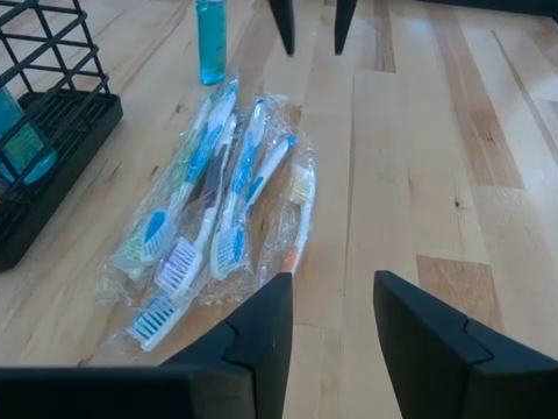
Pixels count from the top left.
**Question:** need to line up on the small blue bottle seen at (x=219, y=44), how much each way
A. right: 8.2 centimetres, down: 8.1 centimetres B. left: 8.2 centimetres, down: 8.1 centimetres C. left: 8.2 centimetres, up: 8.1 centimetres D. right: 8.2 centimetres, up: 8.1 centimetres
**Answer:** C. left: 8.2 centimetres, up: 8.1 centimetres

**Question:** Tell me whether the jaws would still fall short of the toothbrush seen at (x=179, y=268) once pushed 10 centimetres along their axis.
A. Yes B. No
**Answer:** B. No

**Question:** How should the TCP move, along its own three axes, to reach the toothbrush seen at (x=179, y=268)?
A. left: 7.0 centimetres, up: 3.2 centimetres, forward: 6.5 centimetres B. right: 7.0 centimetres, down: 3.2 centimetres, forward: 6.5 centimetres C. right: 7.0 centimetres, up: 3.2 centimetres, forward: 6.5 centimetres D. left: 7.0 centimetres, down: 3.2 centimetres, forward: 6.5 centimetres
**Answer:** D. left: 7.0 centimetres, down: 3.2 centimetres, forward: 6.5 centimetres

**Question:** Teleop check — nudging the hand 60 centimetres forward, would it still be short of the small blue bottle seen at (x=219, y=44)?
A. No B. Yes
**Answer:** A. No

